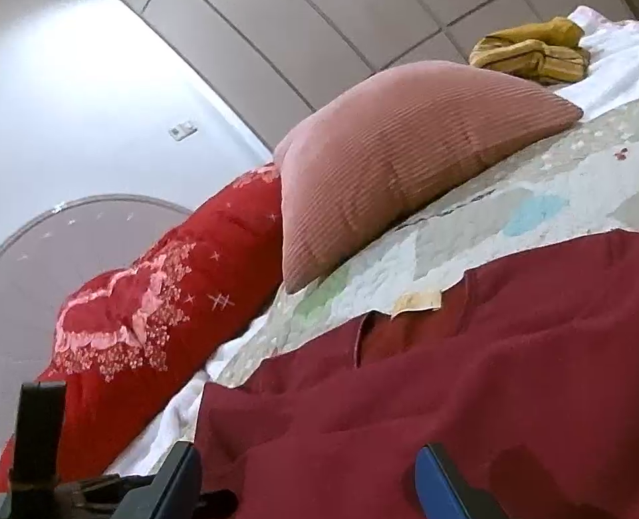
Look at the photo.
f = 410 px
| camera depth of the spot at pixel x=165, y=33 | 2166 millimetres |
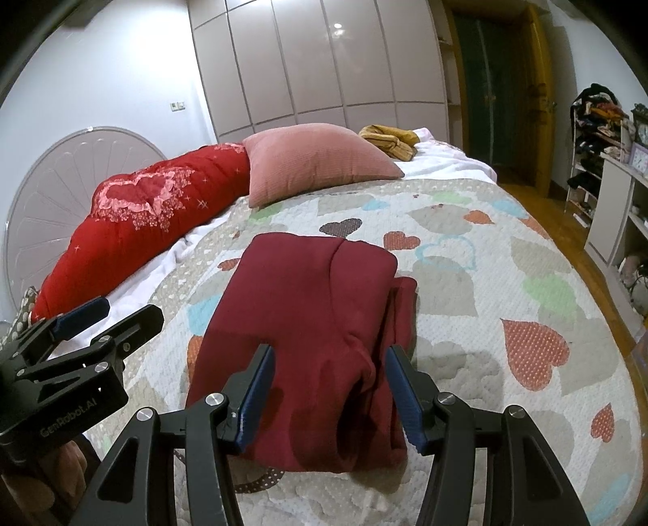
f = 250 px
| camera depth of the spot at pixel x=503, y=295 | 253 millimetres |
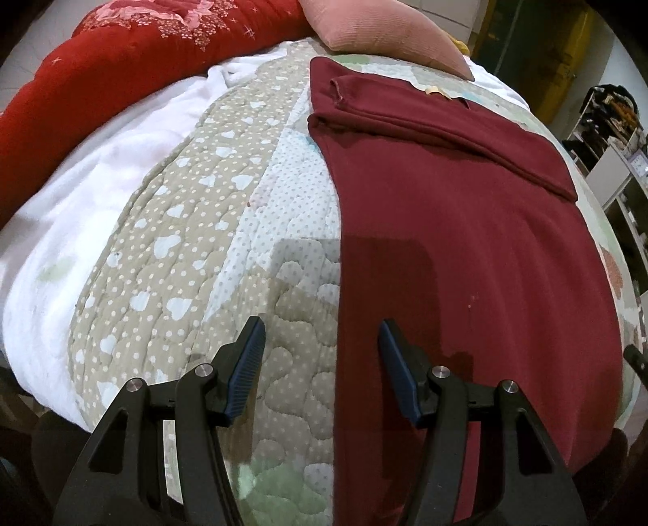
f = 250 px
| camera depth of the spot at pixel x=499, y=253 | 143 millimetres |
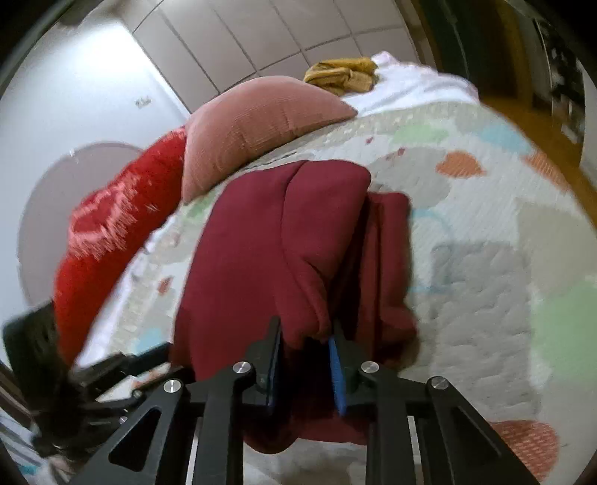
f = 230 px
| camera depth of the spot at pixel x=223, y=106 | 409 millimetres |
